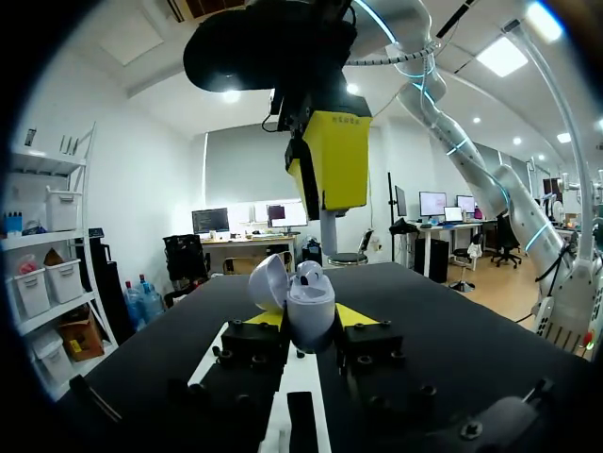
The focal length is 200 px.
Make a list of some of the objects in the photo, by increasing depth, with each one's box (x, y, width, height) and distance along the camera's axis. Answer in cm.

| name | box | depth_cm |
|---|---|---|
| white earbud | [296, 260, 27, 26] | 10.4 |
| black office chair | [328, 229, 45, 38] | 166.7 |
| black office chair | [449, 232, 33, 61] | 173.7 |
| black computer tower | [414, 239, 34, 44] | 203.0 |
| white desk | [409, 222, 73, 55] | 209.5 |
| computer monitor | [395, 186, 12, 31] | 223.3 |
| computer monitor | [445, 207, 18, 15] | 229.8 |
| computer monitor | [419, 192, 28, 24] | 242.2 |
| computer monitor | [192, 208, 38, 26] | 257.0 |
| computer monitor | [457, 195, 18, 18] | 267.2 |
| computer monitor | [268, 201, 40, 26] | 267.6 |

